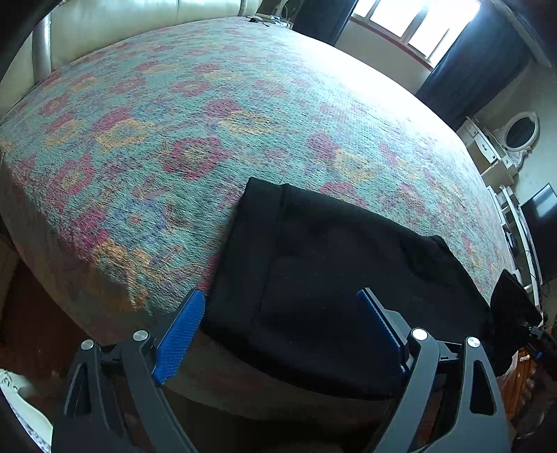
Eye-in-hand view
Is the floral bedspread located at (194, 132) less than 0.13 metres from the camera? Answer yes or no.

no

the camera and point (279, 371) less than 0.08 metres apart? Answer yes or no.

no

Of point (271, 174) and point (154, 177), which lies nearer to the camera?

point (154, 177)

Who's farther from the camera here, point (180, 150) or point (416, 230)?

point (416, 230)

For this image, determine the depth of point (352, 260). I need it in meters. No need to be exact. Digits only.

0.20

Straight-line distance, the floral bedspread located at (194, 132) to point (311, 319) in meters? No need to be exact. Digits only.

0.26

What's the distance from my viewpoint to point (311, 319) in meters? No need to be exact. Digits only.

0.17

